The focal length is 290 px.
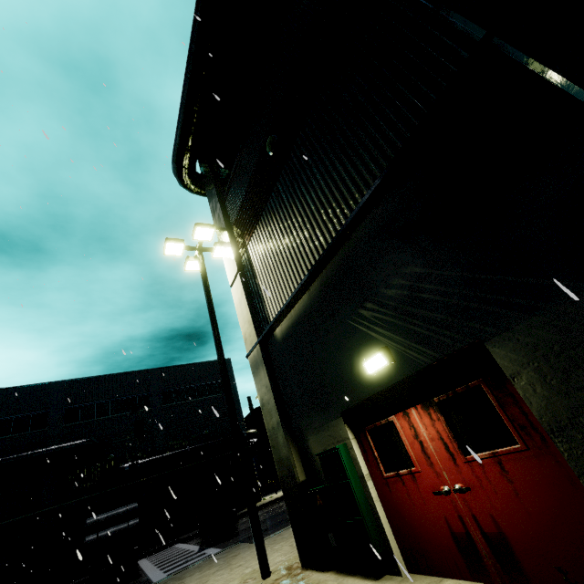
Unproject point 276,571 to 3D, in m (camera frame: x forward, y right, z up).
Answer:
(6.66, -0.36, -6.38)

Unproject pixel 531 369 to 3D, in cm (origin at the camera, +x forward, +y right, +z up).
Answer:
(297, 244, -78)

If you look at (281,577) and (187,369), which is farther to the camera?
(187,369)

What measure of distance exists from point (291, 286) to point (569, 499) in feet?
17.6

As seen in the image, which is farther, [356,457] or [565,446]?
[356,457]

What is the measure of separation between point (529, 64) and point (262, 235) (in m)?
6.27

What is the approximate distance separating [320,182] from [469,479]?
5.35 metres

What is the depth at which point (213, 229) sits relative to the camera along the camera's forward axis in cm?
1055

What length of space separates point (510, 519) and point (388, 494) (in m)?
1.83

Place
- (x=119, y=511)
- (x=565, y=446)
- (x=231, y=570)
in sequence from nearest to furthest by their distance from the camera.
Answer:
(x=565, y=446) → (x=231, y=570) → (x=119, y=511)

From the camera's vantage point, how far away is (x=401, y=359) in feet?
14.1

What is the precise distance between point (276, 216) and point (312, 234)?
1.75m

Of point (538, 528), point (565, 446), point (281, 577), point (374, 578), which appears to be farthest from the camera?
point (281, 577)

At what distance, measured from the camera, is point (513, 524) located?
10.6 feet

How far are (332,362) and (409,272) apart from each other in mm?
2383

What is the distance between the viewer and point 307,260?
20.9 ft

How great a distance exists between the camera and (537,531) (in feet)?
9.96

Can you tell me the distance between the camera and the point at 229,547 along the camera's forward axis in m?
11.4

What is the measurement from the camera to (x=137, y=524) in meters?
15.2

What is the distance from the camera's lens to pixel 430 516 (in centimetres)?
406

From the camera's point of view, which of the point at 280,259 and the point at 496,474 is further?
the point at 280,259

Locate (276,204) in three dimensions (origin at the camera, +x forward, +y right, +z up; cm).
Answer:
(753, -41, 225)

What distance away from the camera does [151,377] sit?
3048 cm
